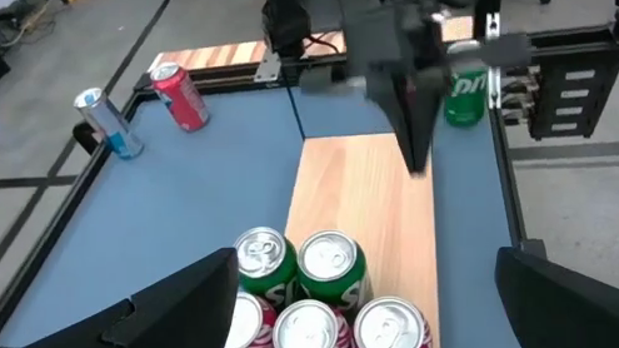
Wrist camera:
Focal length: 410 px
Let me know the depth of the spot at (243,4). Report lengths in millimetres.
Around 3239 millimetres
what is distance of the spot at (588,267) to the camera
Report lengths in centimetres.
Around 128.2 centimetres
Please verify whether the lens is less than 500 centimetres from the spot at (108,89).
Yes
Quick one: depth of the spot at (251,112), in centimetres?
Around 81.8 centimetres
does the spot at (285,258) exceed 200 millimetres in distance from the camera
Yes
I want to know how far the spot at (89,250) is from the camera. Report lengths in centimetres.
Around 67.1 centimetres
